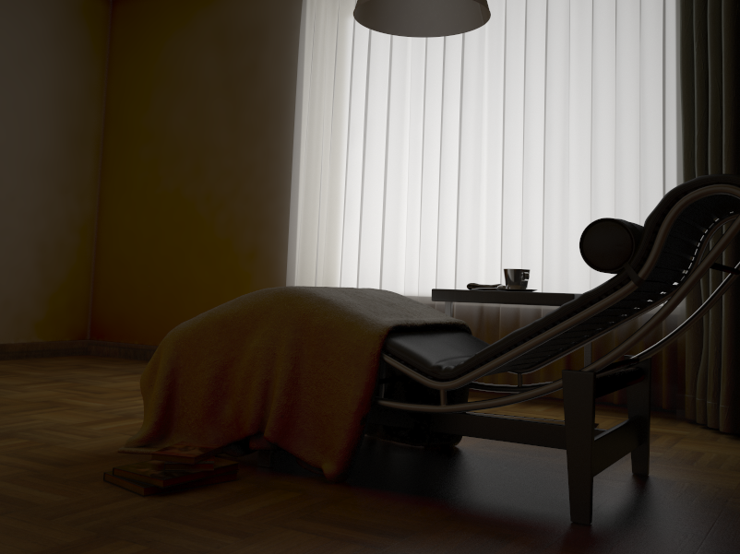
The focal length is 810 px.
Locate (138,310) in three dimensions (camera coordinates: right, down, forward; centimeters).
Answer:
(-150, 21, 532)

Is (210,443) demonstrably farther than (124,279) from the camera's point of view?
No

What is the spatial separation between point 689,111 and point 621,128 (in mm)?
331

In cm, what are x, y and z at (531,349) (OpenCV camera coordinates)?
(43, 19, 218)

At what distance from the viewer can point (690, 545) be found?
1.78 metres

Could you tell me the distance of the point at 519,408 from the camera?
3.70 metres

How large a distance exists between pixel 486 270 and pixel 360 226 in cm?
75

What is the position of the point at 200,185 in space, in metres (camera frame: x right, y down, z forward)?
(-1.07, -0.58, 5.08)

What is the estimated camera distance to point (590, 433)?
74.7 inches

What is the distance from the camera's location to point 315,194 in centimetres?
456

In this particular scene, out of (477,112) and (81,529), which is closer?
(81,529)

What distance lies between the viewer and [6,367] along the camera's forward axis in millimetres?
4601

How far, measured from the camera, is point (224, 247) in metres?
4.97

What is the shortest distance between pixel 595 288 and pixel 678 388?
1857 millimetres

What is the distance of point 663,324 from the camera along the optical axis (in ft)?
11.7

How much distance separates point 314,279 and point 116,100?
210cm

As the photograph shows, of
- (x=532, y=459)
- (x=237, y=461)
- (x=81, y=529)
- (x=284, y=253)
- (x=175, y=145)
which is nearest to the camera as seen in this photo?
(x=81, y=529)

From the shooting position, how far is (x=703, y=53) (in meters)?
3.34

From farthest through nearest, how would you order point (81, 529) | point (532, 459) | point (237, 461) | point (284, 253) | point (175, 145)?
point (175, 145)
point (284, 253)
point (532, 459)
point (237, 461)
point (81, 529)

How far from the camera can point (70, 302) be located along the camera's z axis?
5.40 m

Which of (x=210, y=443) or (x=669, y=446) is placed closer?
(x=210, y=443)

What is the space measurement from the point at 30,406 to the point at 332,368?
1.64 meters

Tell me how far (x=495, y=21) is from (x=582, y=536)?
9.39 feet
